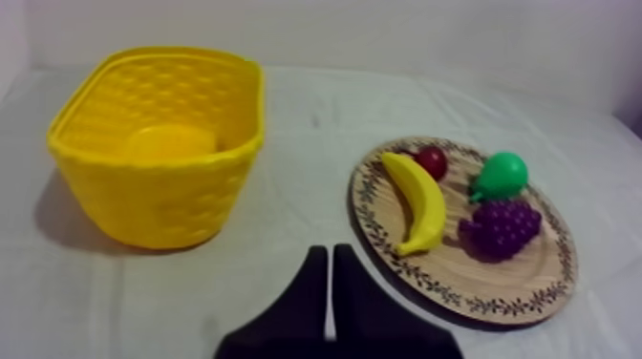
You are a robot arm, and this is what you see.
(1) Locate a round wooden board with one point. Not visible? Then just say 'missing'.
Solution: (521, 287)
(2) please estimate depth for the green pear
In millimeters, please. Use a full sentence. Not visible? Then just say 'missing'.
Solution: In camera coordinates, the green pear has a depth of 448 millimetres.
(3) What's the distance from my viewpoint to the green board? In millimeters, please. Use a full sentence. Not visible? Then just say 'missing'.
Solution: missing
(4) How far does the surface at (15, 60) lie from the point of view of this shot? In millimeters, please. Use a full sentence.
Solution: Measured from the camera, the surface at (15, 60) is 469 millimetres away.
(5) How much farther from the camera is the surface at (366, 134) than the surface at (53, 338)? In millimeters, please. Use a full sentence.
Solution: Along the depth axis, the surface at (366, 134) lies beyond the surface at (53, 338) by 322 millimetres.
